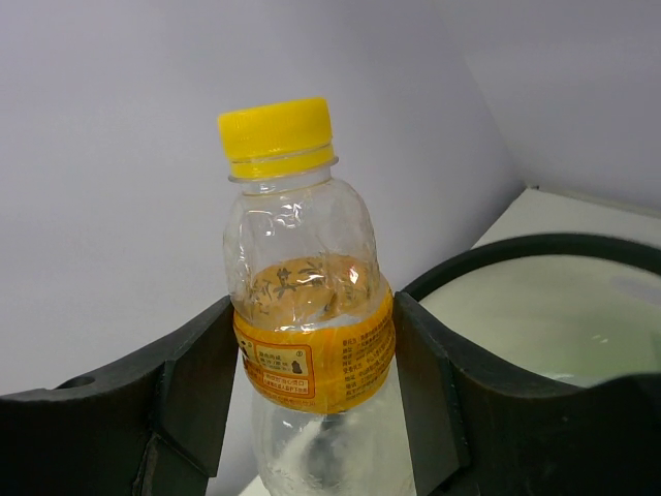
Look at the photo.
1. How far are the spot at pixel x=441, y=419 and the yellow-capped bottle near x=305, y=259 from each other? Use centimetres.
Estimated: 5.6 centimetres.
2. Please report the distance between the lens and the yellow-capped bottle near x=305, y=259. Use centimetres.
Roughly 11.6 centimetres.
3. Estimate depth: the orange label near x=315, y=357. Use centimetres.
The camera is 11.2 centimetres from the orange label near x=315, y=357.
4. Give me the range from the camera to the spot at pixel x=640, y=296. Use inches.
The depth is 7.0 inches.
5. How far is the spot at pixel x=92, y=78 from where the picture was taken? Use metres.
The camera is 0.371 metres from the spot at pixel x=92, y=78.
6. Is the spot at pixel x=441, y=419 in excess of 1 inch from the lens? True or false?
True
